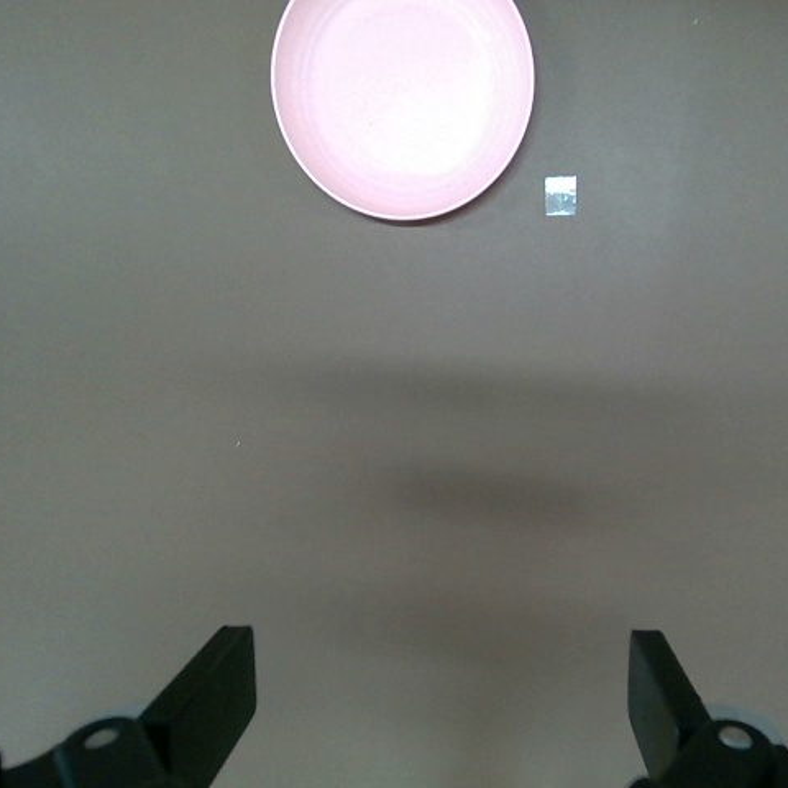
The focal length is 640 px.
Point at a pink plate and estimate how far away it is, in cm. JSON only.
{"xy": [404, 97], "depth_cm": 49.3}
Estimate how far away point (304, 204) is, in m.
0.518
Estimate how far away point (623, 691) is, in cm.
59.3
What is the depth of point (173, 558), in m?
0.595
